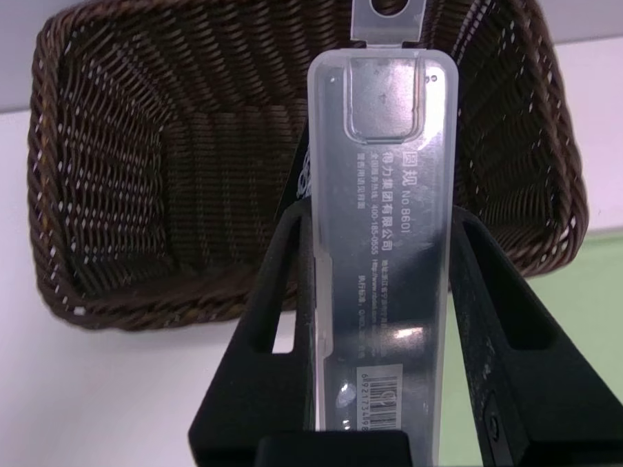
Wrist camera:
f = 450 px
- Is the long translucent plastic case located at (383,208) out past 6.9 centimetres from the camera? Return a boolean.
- True
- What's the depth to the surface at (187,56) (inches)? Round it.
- 12 inches.
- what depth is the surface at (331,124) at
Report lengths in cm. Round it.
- 13 centimetres.
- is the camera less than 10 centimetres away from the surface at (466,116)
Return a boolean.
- False
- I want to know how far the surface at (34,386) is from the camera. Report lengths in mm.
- 340 millimetres.
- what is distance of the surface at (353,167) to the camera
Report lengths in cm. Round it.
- 13 centimetres.
